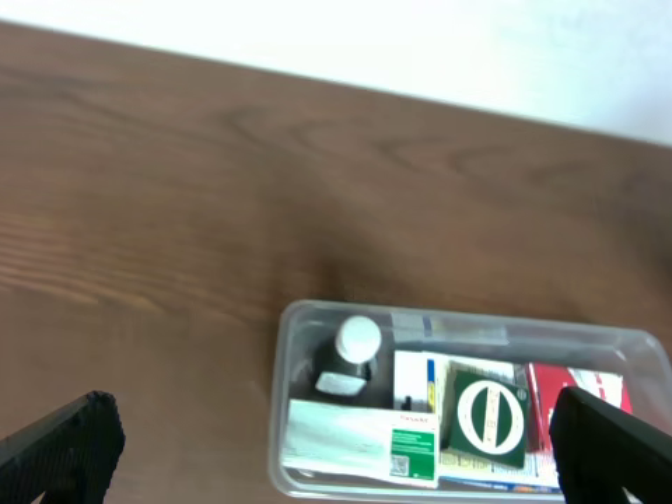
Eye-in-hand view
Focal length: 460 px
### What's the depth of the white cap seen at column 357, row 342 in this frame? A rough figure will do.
roughly 32 cm

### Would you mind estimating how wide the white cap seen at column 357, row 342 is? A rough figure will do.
roughly 3 cm

